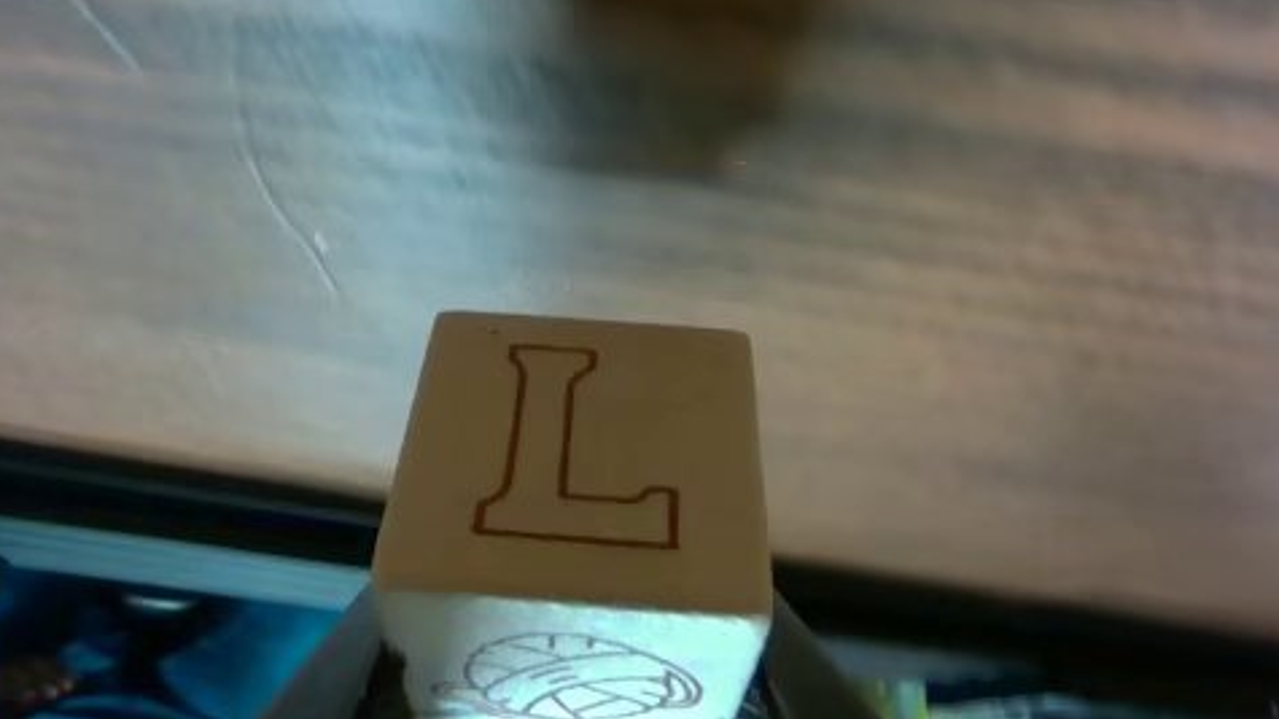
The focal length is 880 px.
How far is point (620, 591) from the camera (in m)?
0.069
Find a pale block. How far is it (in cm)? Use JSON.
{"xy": [569, 569], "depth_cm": 7.0}
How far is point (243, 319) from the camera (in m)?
0.145
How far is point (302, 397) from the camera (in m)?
0.173
